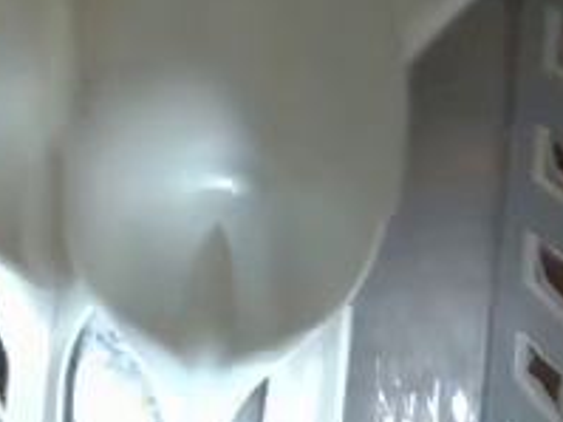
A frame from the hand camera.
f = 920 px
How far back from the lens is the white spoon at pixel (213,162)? 9.5cm
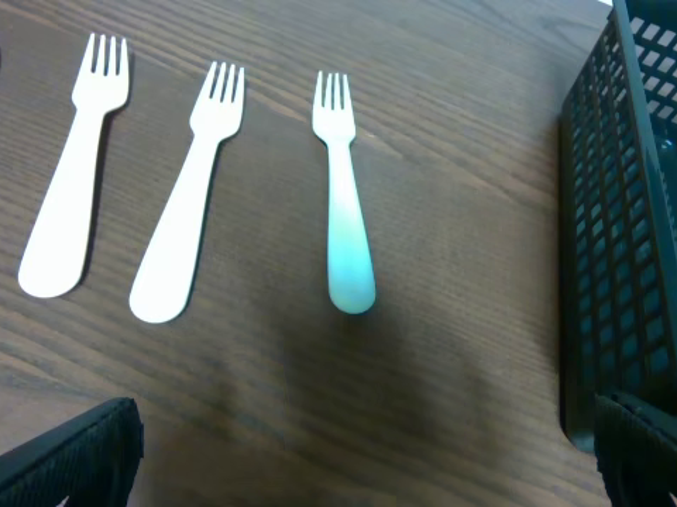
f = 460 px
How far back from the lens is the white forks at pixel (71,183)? 22.4cm
